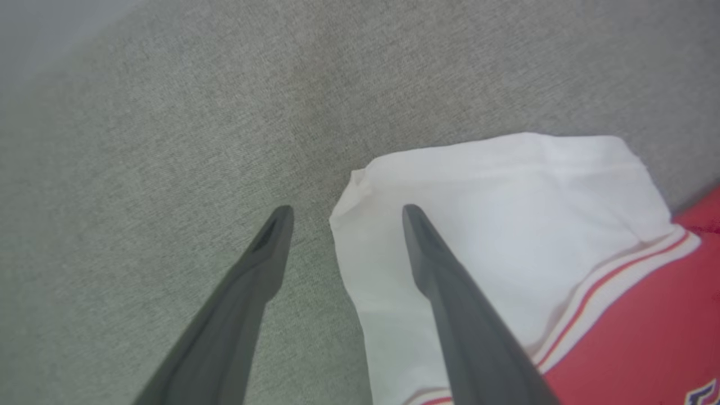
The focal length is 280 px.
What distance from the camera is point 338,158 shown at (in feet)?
0.434

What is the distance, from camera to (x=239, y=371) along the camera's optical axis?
65 millimetres

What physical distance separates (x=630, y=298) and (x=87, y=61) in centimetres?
31.3

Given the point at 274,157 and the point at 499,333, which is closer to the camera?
the point at 499,333

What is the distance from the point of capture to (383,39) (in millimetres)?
135

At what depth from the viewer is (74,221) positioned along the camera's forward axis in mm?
135

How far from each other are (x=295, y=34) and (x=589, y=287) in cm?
19.4

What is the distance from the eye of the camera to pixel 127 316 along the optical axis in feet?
0.435

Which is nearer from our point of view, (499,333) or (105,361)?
(499,333)

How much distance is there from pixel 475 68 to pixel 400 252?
0.096m

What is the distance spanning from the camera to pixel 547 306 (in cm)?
13.2

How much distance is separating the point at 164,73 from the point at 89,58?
0.161ft

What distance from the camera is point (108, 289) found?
133 mm

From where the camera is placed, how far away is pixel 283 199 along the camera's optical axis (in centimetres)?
13.2

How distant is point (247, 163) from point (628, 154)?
189 millimetres

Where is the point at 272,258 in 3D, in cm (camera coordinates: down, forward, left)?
(1.9, 8.0, 2.6)

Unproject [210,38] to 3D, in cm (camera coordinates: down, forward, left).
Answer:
(-8.0, 13.9, 7.8)

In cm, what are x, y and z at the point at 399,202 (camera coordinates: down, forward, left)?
(0.4, 13.1, -1.9)

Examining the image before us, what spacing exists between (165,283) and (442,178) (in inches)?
5.72

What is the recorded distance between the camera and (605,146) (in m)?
0.131
